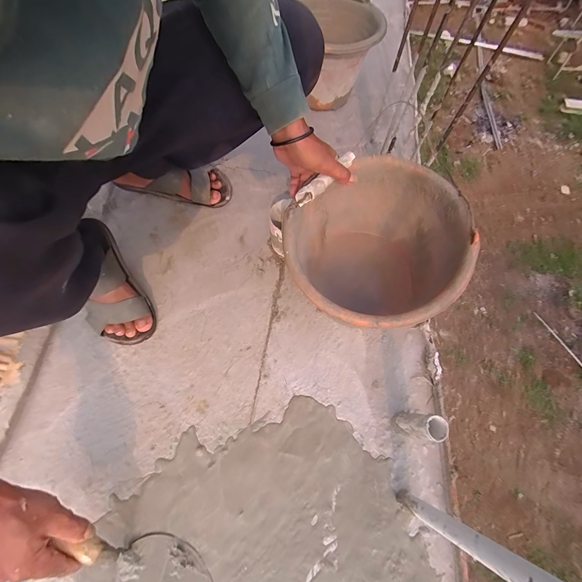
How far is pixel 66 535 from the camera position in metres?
0.340

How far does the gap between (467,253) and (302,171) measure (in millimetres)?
281

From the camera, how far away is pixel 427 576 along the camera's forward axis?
1.345 ft

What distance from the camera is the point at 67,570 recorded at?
0.347 metres

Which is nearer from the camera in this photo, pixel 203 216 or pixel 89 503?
pixel 89 503

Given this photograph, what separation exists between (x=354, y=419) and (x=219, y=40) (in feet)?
1.930

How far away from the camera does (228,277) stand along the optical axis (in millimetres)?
610

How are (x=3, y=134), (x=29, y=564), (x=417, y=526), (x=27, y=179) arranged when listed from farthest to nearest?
(x=417, y=526) → (x=29, y=564) → (x=27, y=179) → (x=3, y=134)

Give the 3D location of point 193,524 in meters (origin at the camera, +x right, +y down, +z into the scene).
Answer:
(-0.147, 0.352, 0.438)

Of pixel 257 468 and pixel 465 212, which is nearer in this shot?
pixel 465 212

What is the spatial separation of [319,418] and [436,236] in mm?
365

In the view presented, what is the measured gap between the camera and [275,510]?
0.450m

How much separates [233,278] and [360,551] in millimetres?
499

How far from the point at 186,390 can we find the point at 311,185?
40.8 cm

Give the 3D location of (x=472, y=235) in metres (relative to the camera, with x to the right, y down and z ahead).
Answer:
(0.248, -0.076, 0.397)

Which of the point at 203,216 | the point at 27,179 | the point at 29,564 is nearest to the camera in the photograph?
the point at 27,179

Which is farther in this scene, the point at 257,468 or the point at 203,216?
the point at 203,216

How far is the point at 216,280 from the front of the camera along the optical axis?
605 mm

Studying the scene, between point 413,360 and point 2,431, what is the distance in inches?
27.55

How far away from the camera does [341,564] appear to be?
16.61 inches

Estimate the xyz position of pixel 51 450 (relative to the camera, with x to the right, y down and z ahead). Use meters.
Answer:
(-0.391, 0.261, 0.474)

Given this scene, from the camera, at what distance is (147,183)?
1.932ft

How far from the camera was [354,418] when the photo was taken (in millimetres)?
503
